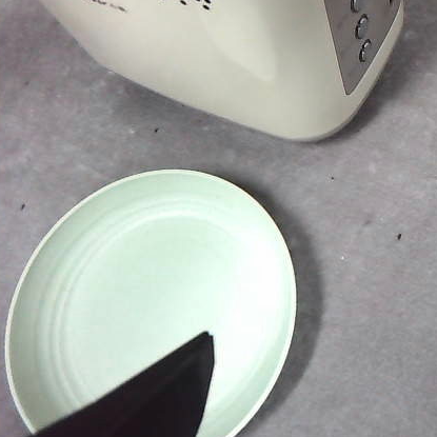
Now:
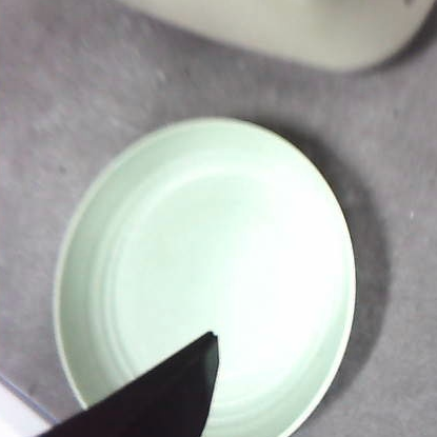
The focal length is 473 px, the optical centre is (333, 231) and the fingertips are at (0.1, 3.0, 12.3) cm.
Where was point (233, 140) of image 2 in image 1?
[196, 188]
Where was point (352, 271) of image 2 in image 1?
[293, 299]
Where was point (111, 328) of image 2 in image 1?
[58, 353]
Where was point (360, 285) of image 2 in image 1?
[298, 313]
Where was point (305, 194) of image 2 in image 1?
[257, 235]
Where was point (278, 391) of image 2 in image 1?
[218, 407]
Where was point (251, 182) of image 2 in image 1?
[208, 224]
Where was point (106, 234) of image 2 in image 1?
[65, 264]
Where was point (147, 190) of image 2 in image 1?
[110, 226]
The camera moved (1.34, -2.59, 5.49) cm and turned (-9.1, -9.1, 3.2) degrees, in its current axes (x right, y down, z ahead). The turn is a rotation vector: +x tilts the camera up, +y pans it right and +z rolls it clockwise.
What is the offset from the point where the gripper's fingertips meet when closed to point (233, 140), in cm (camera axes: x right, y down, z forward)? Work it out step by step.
Same point in image 1: (196, 188)
Lens distortion: small
Without the rotation = (196, 188) rotated by (9.1, 9.1, -3.2) degrees = (268, 119)
Disparity in x = 268 − 233 = 35 px
Pixels from centre = 268 − 333 = -65 px
Depth = (focal length × move right − pixels from centre × move ahead) ÷ disparity = (473 × 1.34 − (-65) × 5.49) ÷ 35 = (633.82 − (-356.85)) ÷ 35 = 990.67 ÷ 35 = 28.3 cm
Right of the camera = (x − centre x) × depth ÷ focal length = (233 − 333) × 28.3 ÷ 473 = -6.0 cm
Down from the camera = (y − centre y) × depth ÷ focal length = (140 − 231) × 28.3 ÷ 473 = -5.4 cm
Offset = (right, down, depth) − fingertips = (-6.0, -5.4, 28.3) − (0.1, 3.0, 12.3) = (-6.1, -8.4, 16.0) cm
Between the fingers? no
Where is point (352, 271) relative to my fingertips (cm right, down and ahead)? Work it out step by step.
Same point in image 1: (293, 299)
Lens distortion: small
Without the rotation = (293, 299) rotated by (9.1, 9.1, -3.2) degrees = (370, 223)
Disparity in y = 223 − 271 = -48 px
Pixels from centre = 223 − 231 = -8 px
Depth = (focal length × move down − pixels from centre × move ahead) ÷ disparity = (473 × (-2.59) − (-8) × 5.49) ÷ (-48) = (-1225.07 − (-43.92)) ÷ (-48) = -1181.15 ÷ (-48) = 24.6 cm
Right of the camera = (x − centre x) × depth ÷ focal length = (352 − 333) × 24.6 ÷ 473 = 1.0 cm
Down from the camera = (y − centre y) × depth ÷ focal length = (271 − 231) × 24.6 ÷ 473 = 2.1 cm
Offset = (right, down, depth) − fingertips = (1.0, 2.1, 24.6) − (0.1, 3.0, 12.3) = (0.9, -0.9, 12.3) cm
Between the fingers? no
